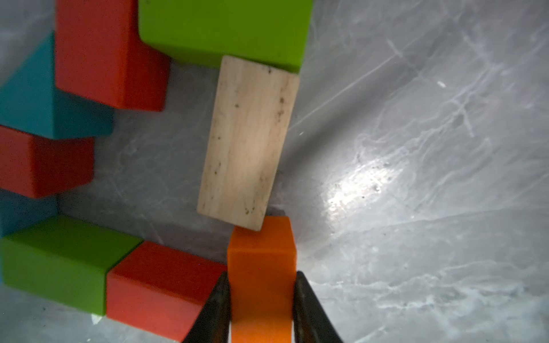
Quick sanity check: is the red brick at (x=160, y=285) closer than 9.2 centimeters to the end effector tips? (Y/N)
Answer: Y
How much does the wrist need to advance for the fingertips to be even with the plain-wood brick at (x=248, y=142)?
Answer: 0.9 centimeters or so.
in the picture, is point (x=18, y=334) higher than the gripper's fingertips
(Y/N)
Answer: N.
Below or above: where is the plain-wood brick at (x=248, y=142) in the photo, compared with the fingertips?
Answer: In the photo, the plain-wood brick at (x=248, y=142) is above the fingertips.
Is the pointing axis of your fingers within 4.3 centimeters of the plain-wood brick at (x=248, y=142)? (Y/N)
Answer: N
